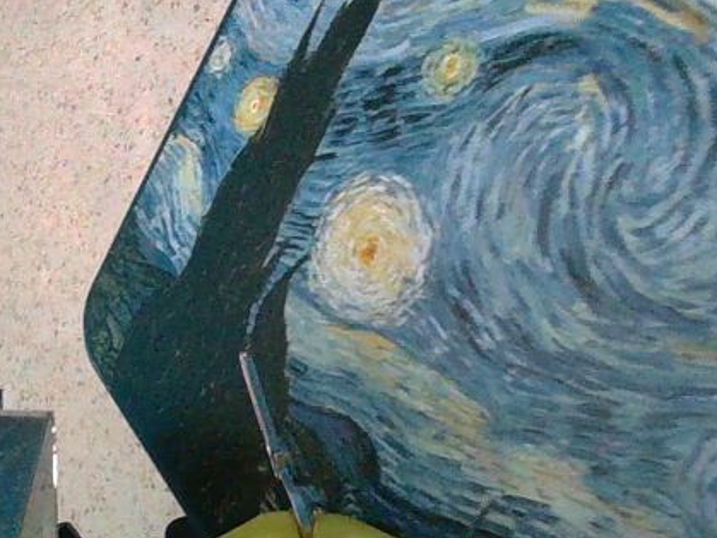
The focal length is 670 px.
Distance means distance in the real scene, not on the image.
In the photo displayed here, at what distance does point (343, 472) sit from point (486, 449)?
0.95 inches

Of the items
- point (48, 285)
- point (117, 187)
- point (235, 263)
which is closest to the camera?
point (235, 263)

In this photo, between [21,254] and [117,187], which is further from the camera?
[21,254]

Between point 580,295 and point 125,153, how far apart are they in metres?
0.24

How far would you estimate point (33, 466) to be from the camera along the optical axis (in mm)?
92

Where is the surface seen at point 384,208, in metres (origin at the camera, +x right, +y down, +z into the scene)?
(0.004, -0.009, 0.105)

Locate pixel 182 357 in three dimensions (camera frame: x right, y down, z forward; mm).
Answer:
(-36, 18, 132)

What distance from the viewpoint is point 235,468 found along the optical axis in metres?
0.12

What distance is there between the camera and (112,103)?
11.61 inches

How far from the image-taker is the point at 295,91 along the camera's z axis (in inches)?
4.71

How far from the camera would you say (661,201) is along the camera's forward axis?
0.265 feet

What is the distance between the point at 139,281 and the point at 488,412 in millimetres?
86

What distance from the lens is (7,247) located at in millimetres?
335

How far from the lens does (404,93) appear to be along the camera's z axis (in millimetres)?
105

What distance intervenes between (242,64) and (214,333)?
5.2 centimetres

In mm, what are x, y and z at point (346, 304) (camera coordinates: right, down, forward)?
(-2, 6, 107)

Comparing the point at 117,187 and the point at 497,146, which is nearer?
the point at 497,146

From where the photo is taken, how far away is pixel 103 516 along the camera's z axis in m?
0.25

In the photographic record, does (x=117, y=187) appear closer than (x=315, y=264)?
No

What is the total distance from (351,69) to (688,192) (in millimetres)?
56

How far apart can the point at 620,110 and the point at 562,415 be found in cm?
3.8

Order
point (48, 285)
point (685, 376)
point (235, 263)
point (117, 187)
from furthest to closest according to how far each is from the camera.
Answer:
point (48, 285) > point (117, 187) > point (235, 263) > point (685, 376)

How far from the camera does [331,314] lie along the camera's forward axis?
0.11m
